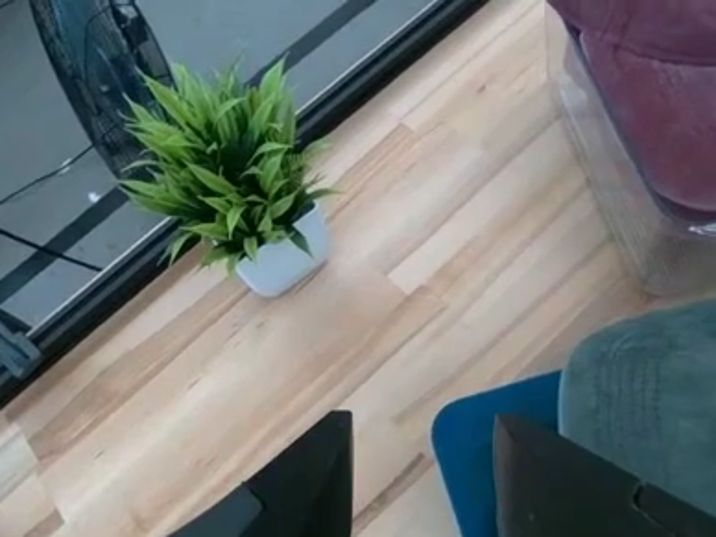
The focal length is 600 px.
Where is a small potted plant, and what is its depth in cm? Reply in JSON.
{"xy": [226, 181], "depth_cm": 32.7}
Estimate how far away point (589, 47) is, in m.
0.342
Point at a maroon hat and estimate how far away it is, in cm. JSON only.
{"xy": [705, 65], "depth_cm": 31.3}
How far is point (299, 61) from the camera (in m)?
1.771
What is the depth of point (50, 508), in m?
0.403
